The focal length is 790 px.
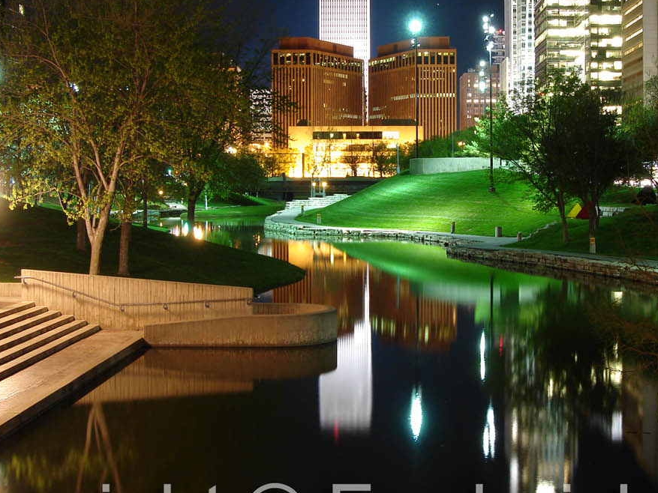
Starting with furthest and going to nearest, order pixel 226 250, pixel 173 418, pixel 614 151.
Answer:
1. pixel 614 151
2. pixel 226 250
3. pixel 173 418

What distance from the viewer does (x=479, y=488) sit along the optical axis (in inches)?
454

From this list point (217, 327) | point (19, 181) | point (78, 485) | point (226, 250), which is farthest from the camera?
point (226, 250)

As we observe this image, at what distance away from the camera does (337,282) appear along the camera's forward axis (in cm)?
3479

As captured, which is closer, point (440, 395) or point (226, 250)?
point (440, 395)

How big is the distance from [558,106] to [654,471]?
38.2 metres

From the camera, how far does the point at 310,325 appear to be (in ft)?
69.2

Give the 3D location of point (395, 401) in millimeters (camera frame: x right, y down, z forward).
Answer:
(1376, 3189, 16361)

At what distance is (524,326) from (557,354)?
3927 mm

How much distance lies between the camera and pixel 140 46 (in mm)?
23228

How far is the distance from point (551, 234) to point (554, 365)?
30.7m

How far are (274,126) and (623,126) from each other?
4453 centimetres

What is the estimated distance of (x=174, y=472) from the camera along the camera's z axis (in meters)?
12.0

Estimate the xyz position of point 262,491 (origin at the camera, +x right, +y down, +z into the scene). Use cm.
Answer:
(-93, 345, 1140)

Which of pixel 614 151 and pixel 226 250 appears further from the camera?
pixel 614 151

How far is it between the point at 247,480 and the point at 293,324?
9269 millimetres

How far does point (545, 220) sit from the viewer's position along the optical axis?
188ft

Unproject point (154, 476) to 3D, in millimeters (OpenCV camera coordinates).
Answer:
(-2540, 3355, 11929)

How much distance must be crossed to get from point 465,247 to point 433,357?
91.6ft

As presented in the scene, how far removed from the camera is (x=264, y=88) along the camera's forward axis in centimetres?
4024

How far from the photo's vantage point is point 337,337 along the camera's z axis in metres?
22.8

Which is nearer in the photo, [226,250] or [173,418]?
[173,418]

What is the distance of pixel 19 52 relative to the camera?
2400 cm
